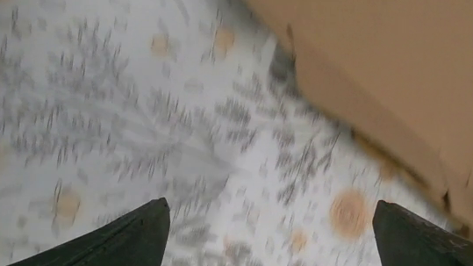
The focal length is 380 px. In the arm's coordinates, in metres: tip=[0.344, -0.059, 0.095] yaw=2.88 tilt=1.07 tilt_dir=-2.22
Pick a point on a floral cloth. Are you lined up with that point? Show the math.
Floral cloth: pixel (96, 103)
Where the gripper would land if lowered straight down: (190, 204)
Gap right in the image ≈ -0.052 m
Gap up in the image ≈ 0.052 m
Image right, in the arm's axes = (cos(yaw), sin(yaw)) = (cos(2.88), sin(2.88)) = (-0.966, 0.259)
Image up, in the arm's axes = (-sin(yaw), cos(yaw)) = (-0.259, -0.966)
Move = gap right · image right + gap up · image up = -0.052 · (-0.966, 0.259) + 0.052 · (-0.259, -0.966) = (0.037, -0.064) m
Goal = tip + move = (0.344, -0.059) + (0.037, -0.064) = (0.381, -0.123) m
Length of the move = √(0.037² + (-0.064)²) = 0.074 m
Lined up (within 0.02 m)? 0.074 ≥ 0.02, so no
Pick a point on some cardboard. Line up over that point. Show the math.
Cardboard: pixel (457, 54)
Where the gripper would land if lowered straight down: (190, 204)
Gap right in the image ≈ 0.264 m
Gap up in the image ≈ 0.141 m
Image right, in the arm's axes = (cos(yaw), sin(yaw)) = (cos(2.88), sin(2.88)) = (-0.966, 0.259)
Image up, in the arm's axes = (-sin(yaw), cos(yaw)) = (-0.259, -0.966)
Move = gap right · image right + gap up · image up = 0.264 · (-0.966, 0.259) + 0.141 · (-0.259, -0.966) = (-0.292, -0.068) m
Goal = tip + move = (0.344, -0.059) + (-0.292, -0.068) = (0.052, -0.127) m
Length of the move = √((-0.292)² + (-0.068)²) = 0.300 m
Lined up already (within 0.02 m)? 0.300 ≥ 0.02, so no
